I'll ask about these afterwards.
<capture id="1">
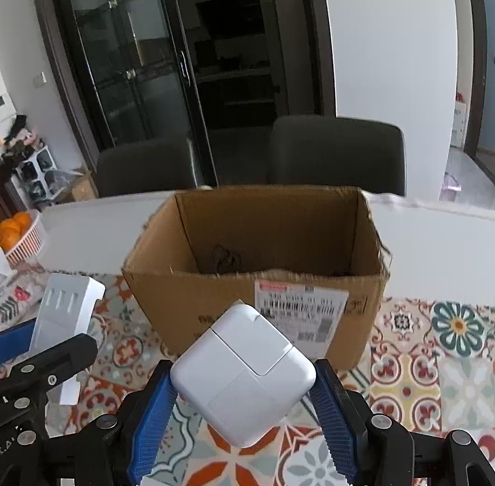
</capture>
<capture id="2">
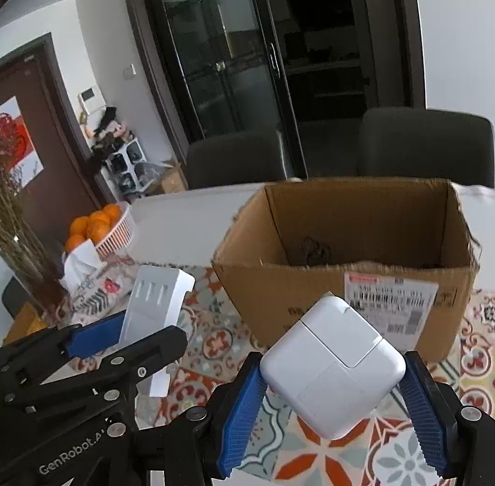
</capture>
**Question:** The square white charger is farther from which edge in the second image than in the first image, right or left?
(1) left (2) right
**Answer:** 1

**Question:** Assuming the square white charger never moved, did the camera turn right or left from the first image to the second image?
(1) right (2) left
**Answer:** 2

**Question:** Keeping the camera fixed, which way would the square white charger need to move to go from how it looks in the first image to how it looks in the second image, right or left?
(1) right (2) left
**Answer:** 1

